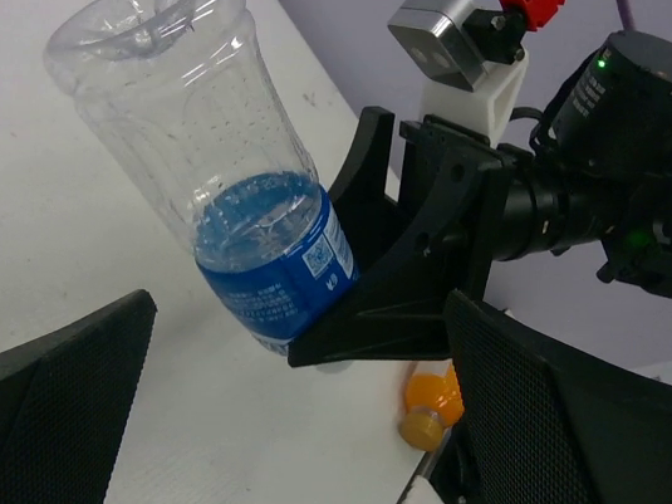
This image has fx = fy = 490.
the bottle @ [158, 64] lateral displacement = Left: 1.7 inches.
